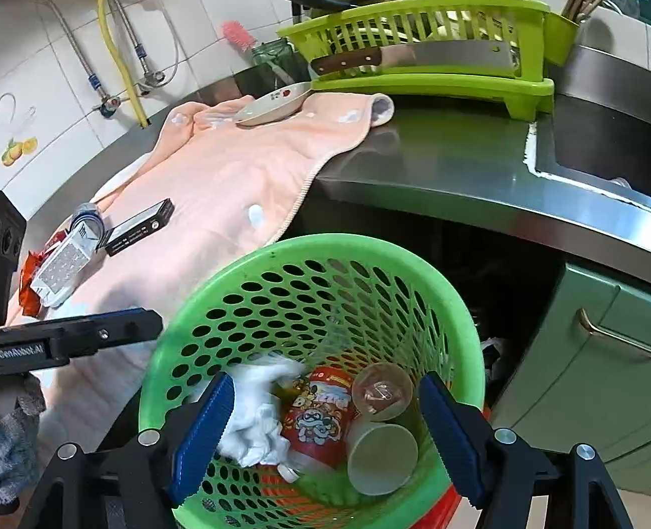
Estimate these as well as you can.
> I wonder if the steel counter at (450, 166) is further away from the camera than the pink towel at (225, 181). Reply YES or NO.
NO
> Distance of the green perforated bin at (305, 256) from the lens? Roughly is fine.
12 in or so.
> How far does the lime dish rack at (425, 84) lie from the point of view of this shot? Roughly is fine.
The camera is 14 in from the lime dish rack at (425, 84).
> which is nearer, the spot at pixel (254, 72) or the red printed cup at (320, 422)
The closer one is the red printed cup at (320, 422).
> Report the depth value at the spot at pixel (230, 117). Roughly is fine.
That's 26 in.
> From the camera, how far is the black box at (140, 229)? Roughly is fine.
It's about 13 in away.
> I'd like to know how much farther the white carton at (65, 269) is than the white paper cup at (383, 459) from where the camera is. Roughly is fine.
It's 2 in farther away.
